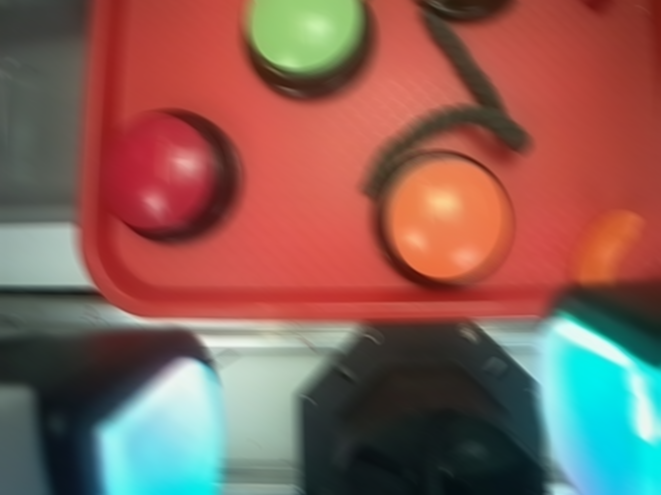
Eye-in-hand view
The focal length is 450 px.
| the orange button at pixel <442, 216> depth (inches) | 10.1 |
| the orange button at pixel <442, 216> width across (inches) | 3.2 |
